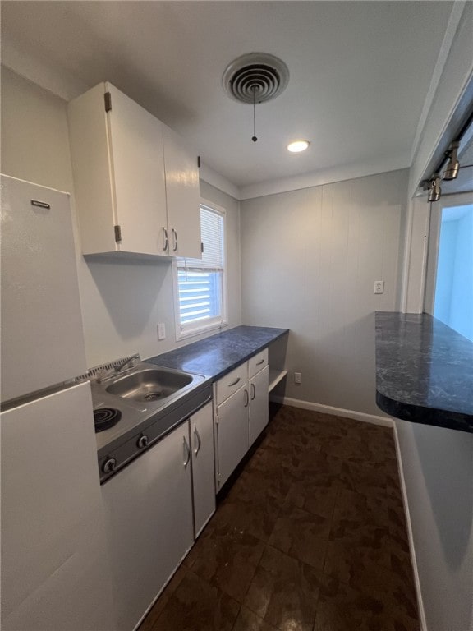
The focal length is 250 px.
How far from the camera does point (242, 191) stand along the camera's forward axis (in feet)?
9.43

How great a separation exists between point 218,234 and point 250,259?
52cm

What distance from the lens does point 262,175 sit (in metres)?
2.56

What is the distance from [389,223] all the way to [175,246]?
195 cm

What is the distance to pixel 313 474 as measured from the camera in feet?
6.25

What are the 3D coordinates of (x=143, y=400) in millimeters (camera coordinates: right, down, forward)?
(-571, 520, 1521)

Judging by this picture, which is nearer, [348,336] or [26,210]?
[26,210]

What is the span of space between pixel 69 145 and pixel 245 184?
6.15 feet

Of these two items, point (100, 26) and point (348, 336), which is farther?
point (348, 336)

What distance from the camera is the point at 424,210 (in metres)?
2.03

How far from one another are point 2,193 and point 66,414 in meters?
0.58

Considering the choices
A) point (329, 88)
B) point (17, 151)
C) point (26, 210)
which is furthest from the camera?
point (329, 88)

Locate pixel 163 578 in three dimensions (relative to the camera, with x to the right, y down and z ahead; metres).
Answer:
(-0.35, 1.25, 1.18)

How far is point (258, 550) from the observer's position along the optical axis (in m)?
1.38

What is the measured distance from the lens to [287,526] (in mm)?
1510

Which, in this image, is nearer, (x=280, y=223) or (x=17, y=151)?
(x=17, y=151)

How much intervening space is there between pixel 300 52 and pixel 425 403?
1.54 metres

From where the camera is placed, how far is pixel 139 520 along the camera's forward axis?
3.37ft

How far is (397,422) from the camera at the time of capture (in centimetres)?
226

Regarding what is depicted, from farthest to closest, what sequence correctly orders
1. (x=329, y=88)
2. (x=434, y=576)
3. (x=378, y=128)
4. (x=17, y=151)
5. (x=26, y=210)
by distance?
(x=378, y=128) → (x=329, y=88) → (x=17, y=151) → (x=434, y=576) → (x=26, y=210)

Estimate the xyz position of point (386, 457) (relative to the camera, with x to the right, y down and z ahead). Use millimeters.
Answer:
(1248, 1180, 2068)

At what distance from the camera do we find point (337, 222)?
2461mm

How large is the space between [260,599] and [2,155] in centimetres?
232
